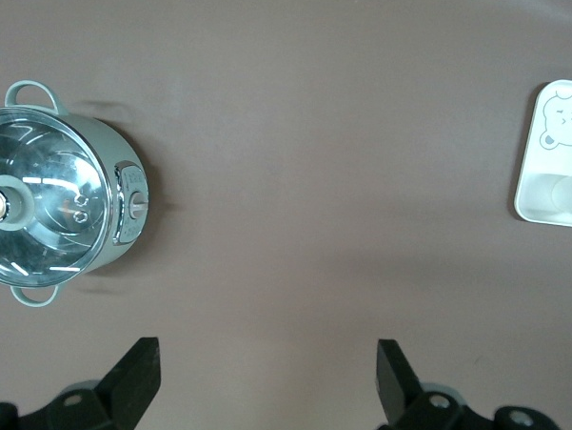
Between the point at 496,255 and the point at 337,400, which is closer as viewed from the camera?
the point at 496,255

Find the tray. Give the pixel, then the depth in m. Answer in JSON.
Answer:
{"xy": [528, 177], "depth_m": 0.584}

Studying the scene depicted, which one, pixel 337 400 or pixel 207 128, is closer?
pixel 207 128

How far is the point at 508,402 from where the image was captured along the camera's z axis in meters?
0.644

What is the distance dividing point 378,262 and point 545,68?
399 millimetres

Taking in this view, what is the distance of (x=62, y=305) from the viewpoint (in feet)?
2.170

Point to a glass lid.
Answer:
[55, 206]

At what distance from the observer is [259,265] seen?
2.074 ft

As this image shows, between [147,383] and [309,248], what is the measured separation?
0.491 m

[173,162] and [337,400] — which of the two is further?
[337,400]

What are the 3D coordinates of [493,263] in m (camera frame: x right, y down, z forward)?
(0.350, 0.082, 0.611)

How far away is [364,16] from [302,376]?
60.8cm

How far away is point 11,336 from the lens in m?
0.674

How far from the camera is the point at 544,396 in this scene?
63.9 centimetres

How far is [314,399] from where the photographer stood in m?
0.662

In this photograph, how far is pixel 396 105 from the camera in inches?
23.00

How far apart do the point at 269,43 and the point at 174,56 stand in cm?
15.4

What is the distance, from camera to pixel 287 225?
62.0 cm

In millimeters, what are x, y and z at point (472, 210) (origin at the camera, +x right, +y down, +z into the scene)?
(308, -8, 601)
